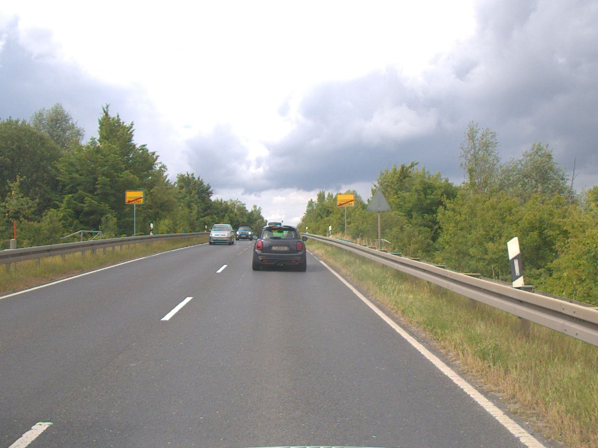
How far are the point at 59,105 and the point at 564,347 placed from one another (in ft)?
175

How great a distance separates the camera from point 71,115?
53.4 m

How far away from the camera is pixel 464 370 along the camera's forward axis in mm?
6406

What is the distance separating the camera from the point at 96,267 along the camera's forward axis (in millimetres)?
19156

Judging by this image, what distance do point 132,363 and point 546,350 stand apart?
4467mm

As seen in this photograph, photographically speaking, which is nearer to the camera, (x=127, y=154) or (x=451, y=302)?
(x=451, y=302)

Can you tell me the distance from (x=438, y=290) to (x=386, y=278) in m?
3.07

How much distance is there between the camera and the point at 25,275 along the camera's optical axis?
15034 millimetres

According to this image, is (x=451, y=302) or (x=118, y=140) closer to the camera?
(x=451, y=302)

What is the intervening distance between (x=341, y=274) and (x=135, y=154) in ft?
88.8

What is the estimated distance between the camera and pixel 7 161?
36266mm

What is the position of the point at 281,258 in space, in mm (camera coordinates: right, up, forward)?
(-537, -998, 18732)

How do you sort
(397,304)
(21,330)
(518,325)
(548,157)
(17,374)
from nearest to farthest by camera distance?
(17,374) < (518,325) < (21,330) < (397,304) < (548,157)

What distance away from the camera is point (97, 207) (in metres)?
36.6

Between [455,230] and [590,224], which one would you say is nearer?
[590,224]

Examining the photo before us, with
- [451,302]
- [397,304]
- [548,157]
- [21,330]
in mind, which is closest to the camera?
[21,330]

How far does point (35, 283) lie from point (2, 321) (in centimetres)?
531

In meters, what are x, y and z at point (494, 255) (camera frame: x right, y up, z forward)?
(4.22, -0.65, 13.29)

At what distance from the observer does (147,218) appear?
45.1 metres

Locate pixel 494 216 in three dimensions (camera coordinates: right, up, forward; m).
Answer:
(4.56, 0.18, 14.31)

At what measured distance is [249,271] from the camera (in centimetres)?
1911

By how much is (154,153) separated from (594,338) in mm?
41494

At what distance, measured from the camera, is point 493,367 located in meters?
6.36
